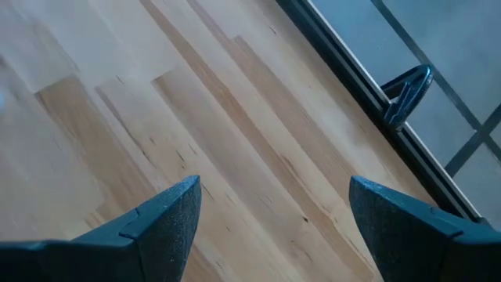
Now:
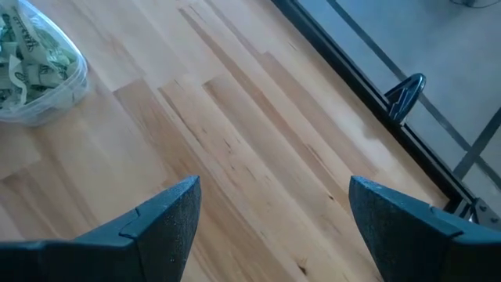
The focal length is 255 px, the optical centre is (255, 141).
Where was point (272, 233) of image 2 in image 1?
[230, 264]
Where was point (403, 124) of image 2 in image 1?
[400, 130]
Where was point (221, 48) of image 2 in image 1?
[179, 32]
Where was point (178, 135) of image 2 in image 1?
[119, 148]
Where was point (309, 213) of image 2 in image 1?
[277, 238]
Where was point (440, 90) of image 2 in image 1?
[455, 63]
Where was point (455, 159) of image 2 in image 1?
[462, 138]
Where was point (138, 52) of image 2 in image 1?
[69, 40]
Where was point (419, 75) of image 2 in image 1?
[427, 67]
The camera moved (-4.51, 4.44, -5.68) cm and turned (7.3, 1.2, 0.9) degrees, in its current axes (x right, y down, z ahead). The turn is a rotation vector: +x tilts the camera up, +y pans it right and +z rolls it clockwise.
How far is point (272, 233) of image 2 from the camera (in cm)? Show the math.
Match in image 1: (230, 264)
Lens distortion: small
With the camera's turn undone = (230, 264) rotated by (-7.3, -1.2, -0.9) degrees = (225, 308)
Shift in y = 308 − 233 = 75 px
Pixels from centre = 308 − 141 = 167 px
Depth = (focal length × move down − pixels from centre × move ahead) / shift = (255 × 4.44 − 167 × (-5.68)) / 75 = (1132.2 − (-948.56)) / 75 = 2080.76 / 75 = 27.7 cm
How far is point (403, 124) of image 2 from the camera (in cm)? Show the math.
Match in image 1: (400, 130)
Lens distortion: small
With the camera's turn undone = (400, 130) rotated by (-7.3, -1.2, -0.9) degrees = (393, 160)
Shift in y = 160 − 124 = 36 px
Pixels from centre = 160 − 141 = 19 px
Depth = (focal length × move down − pixels from centre × move ahead) / shift = (255 × 4.44 − 19 × (-5.68)) / 36 = (1132.2 − (-107.92)) / 36 = 1240.12 / 36 = 34.4 cm
